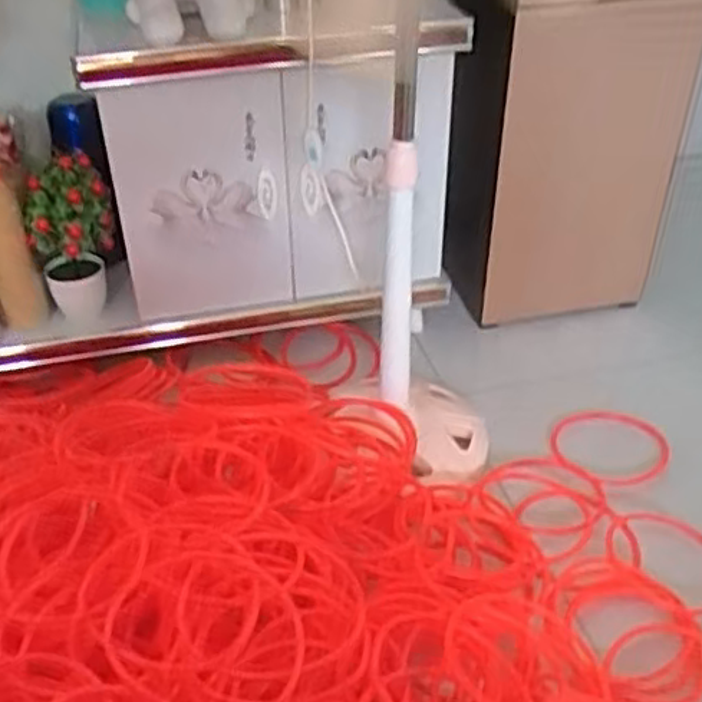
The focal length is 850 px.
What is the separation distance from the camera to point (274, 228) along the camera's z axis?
128.7cm

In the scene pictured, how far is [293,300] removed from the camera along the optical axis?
137.0 cm

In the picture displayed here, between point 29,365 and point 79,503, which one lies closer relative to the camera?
point 79,503

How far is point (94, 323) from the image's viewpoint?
136.2 cm

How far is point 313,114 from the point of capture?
121.7cm

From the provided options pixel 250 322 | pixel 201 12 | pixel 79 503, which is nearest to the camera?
pixel 79 503

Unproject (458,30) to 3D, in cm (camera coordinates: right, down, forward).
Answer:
(14.7, -43.5, 122.6)

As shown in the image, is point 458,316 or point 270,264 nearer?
point 270,264

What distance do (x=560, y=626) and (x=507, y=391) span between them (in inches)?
24.17

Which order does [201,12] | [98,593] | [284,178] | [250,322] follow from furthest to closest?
[250,322]
[284,178]
[201,12]
[98,593]

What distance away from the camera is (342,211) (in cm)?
133.4

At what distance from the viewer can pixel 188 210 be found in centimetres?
126.6

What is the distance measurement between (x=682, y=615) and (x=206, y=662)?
0.57 m

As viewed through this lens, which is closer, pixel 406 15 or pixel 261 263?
pixel 406 15

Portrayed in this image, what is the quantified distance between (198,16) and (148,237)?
1.064ft

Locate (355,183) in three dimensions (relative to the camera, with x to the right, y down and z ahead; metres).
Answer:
(0.005, -0.244, 1.299)

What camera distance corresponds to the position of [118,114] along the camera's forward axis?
1.19m

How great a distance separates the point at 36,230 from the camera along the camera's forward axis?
126.1 centimetres

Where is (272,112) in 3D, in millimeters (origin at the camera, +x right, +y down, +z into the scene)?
(-108, -316, 1180)

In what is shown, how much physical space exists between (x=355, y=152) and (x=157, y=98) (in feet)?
0.94

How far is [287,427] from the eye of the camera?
3.568 feet

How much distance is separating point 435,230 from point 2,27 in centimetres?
73.1

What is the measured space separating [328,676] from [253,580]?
11.9 cm
